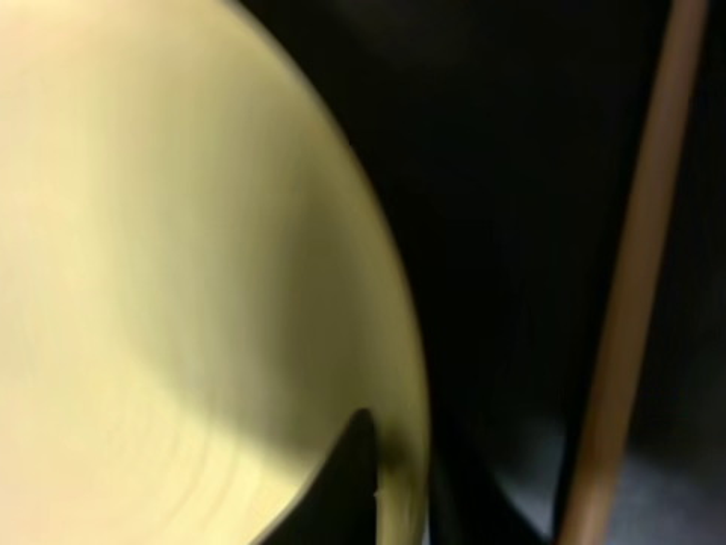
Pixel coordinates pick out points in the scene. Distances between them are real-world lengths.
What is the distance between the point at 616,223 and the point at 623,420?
36 millimetres

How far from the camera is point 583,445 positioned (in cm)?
9.0

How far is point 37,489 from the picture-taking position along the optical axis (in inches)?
4.61

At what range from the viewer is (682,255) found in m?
0.082

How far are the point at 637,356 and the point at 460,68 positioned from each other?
0.201 ft

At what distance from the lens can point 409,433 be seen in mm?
92

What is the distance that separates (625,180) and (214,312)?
8.2cm

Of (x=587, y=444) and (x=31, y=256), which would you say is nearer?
(x=587, y=444)

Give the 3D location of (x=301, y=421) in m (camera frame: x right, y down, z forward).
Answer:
(-0.012, 0.030, 0.100)

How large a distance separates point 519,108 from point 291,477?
8.5 centimetres

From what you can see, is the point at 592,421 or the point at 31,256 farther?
the point at 31,256

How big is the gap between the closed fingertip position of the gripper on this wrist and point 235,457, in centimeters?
3.4

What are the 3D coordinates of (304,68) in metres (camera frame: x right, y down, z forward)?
(-0.011, -0.039, 0.094)

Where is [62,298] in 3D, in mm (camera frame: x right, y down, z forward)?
(-65, 6, 110)

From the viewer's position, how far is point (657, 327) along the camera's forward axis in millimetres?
85

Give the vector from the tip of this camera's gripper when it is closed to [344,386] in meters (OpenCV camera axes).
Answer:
(-0.009, -0.012, 0.002)

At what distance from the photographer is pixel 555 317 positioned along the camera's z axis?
3.51 inches

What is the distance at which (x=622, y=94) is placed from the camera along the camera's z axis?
0.082m

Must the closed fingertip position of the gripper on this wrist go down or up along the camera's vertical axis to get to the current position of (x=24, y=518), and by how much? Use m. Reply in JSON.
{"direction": "down", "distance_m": 0.023}

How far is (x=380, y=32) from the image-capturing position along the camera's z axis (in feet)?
0.299

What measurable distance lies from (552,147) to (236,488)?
93 mm

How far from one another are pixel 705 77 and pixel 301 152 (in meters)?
0.072

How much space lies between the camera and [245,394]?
10.2 cm

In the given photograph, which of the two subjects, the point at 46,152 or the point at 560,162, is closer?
the point at 560,162

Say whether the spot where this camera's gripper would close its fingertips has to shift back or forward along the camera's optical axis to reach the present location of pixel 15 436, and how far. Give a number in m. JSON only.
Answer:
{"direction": "forward", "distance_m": 0.022}
